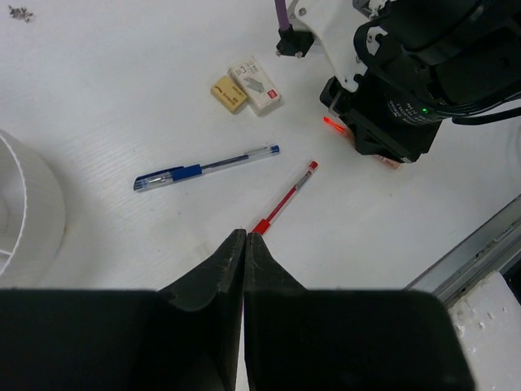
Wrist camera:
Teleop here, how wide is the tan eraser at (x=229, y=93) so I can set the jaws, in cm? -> 3.3 cm
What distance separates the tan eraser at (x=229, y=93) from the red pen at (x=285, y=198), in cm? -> 12.0 cm
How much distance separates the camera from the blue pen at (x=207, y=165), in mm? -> 314 mm
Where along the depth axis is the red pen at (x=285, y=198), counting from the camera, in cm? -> 32.4 cm
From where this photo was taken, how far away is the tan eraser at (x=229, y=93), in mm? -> 322 mm
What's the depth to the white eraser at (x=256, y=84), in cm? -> 32.6 cm
